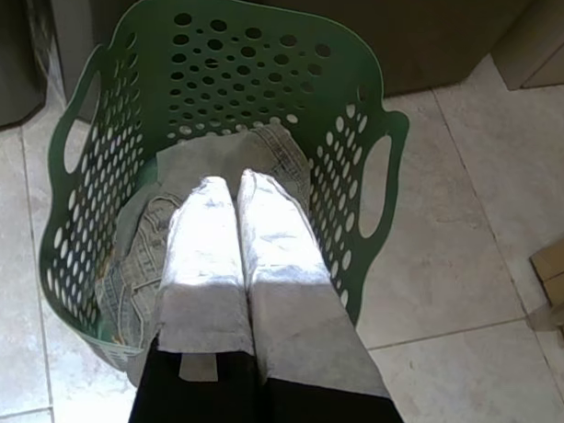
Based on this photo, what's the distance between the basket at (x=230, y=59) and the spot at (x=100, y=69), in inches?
I'd say 6.7 in.
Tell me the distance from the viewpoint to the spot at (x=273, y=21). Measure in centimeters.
Close to 65.9 cm.
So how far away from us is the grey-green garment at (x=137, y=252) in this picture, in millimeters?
That's 657 mm.
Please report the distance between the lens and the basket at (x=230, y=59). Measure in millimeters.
Depth: 705 mm.
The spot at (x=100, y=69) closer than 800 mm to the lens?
yes
